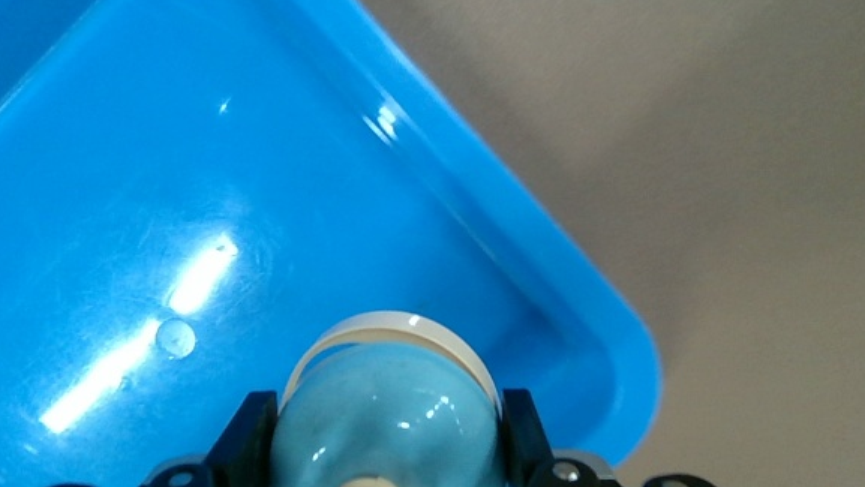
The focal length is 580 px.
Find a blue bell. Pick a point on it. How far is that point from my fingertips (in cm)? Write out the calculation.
Where the fingertips would meet: at (387, 414), depth ≈ 16.4 cm
Blue bell: at (390, 444), depth ≈ 12.7 cm
Forward = object depth - fingertip depth = 12.7 - 16.4 = -3.7 cm
Right of the fingertips ≈ 0.3 cm
Down from the fingertips ≈ -0.7 cm
Distance = √(forward² + right² + down²) = √((-3.7)² + 0.3² + (-0.7)²) = 3.8 cm
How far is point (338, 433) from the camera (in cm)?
12.9
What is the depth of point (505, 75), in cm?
21.1
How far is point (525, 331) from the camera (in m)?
0.218
